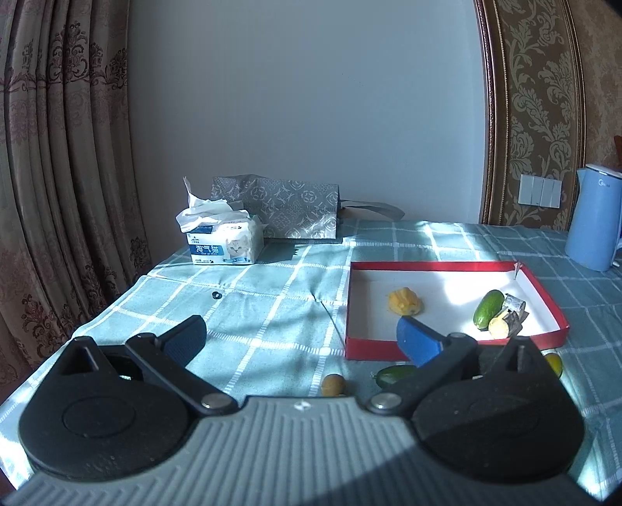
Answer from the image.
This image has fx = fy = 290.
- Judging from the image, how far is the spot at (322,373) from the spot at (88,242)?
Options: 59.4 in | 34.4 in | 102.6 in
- 34.4 in
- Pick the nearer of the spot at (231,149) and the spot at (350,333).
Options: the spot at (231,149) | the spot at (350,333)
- the spot at (350,333)
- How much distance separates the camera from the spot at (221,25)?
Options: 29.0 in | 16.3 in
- 29.0 in
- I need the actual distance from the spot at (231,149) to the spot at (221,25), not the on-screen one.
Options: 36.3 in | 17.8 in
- 17.8 in
